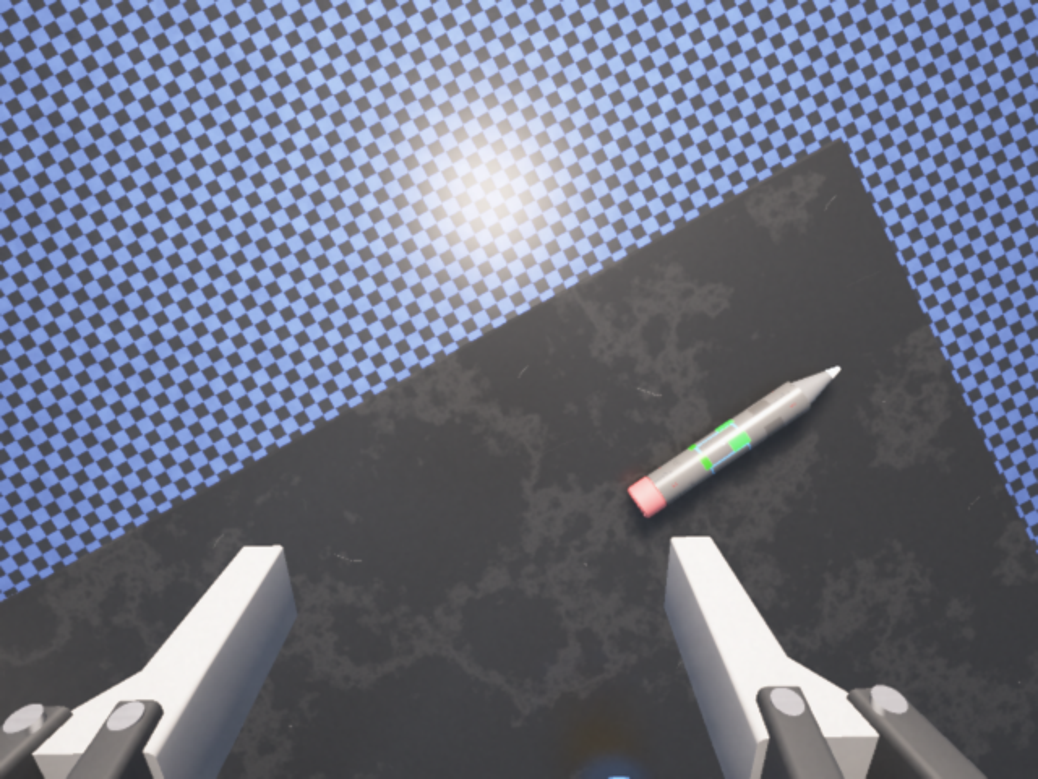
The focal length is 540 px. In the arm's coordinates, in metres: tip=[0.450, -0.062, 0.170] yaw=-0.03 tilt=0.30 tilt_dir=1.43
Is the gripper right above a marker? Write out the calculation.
Marker: pixel (727, 442)
Going straight down, the gripper lands at: (491, 443)
Gap right in the image: about 0.125 m
Gap up in the image: about 0.000 m
Image right, in the arm's axes = (cos(yaw), sin(yaw)) = (cos(-0.03), sin(-0.03)) = (1.000, -0.030)
Image up, in the arm's axes = (-sin(yaw), cos(yaw)) = (0.030, 1.000)
Move = gap right * image right + gap up * image up = 0.125 * (1.000, -0.030) + 0.000 * (0.030, 1.000) = (0.125, -0.004) m
New position = tip + move = (0.450, -0.062) + (0.125, -0.004) = (0.575, -0.066) m
Length of the move = sqrt(0.125^2 + (-0.004)^2) = 0.125 m
Lined up (within 0.02 m)? 0.125 >= 0.02, so no
